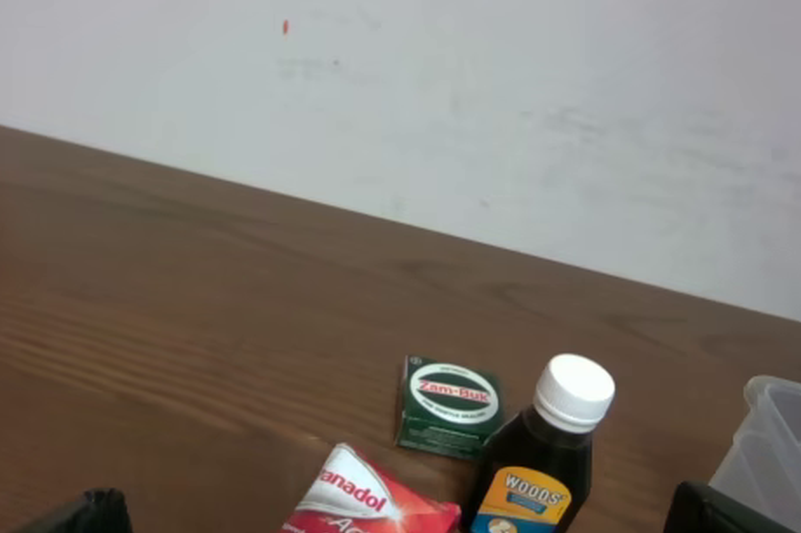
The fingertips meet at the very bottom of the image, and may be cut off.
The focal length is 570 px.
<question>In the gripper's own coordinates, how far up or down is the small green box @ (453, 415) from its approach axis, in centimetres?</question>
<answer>12.7 centimetres down</answer>
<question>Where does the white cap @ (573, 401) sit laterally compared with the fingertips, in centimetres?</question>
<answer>7.7 centimetres to the right</answer>
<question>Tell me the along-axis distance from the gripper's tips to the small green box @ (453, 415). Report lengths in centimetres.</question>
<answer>20.2 centimetres</answer>
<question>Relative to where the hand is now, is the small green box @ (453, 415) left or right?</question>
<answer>right</answer>
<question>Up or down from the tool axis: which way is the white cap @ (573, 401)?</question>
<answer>down</answer>
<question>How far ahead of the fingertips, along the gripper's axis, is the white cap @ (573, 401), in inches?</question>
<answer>4.8 inches</answer>
